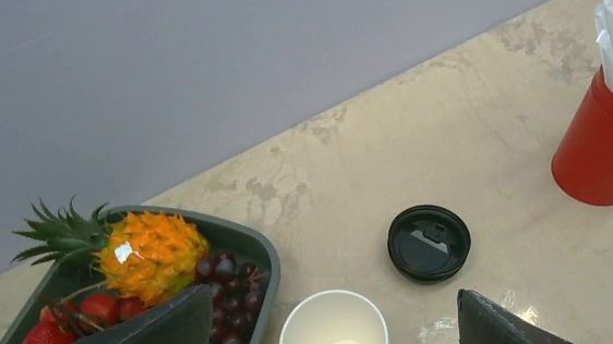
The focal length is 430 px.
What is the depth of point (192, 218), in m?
0.482
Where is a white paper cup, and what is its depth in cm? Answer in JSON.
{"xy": [333, 342], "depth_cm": 44.9}
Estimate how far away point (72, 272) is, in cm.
46.1
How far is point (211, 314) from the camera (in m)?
0.147
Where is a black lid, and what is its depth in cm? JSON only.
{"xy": [428, 236], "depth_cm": 49.5}
